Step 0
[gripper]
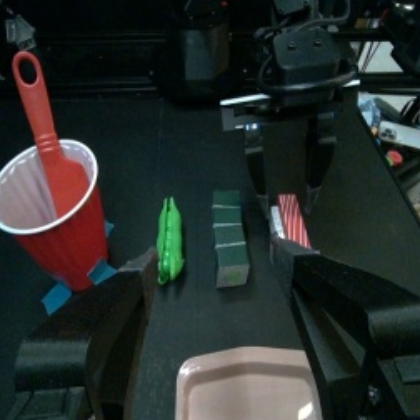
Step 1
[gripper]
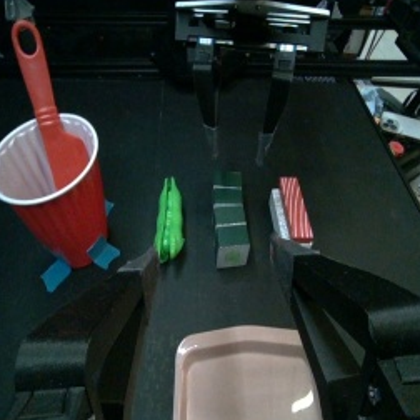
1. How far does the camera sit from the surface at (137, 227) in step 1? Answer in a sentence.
The surface at (137, 227) in step 1 has a depth from the camera of 37.1 cm.
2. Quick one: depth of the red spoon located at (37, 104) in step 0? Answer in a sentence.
From the lens, the red spoon located at (37, 104) in step 0 is about 28.4 cm away.
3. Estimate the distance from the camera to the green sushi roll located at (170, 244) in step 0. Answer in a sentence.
The distance between the lens and the green sushi roll located at (170, 244) in step 0 is 34.6 cm.
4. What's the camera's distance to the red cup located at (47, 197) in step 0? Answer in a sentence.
From the lens, the red cup located at (47, 197) in step 0 is about 32.3 cm away.
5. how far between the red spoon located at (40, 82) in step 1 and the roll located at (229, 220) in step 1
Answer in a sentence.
As the crow flies, the red spoon located at (40, 82) in step 1 to the roll located at (229, 220) in step 1 is 24.3 cm.
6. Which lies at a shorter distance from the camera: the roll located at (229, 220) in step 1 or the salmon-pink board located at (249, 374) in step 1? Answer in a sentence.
Between the roll located at (229, 220) in step 1 and the salmon-pink board located at (249, 374) in step 1, the one closer to the camera is the salmon-pink board.
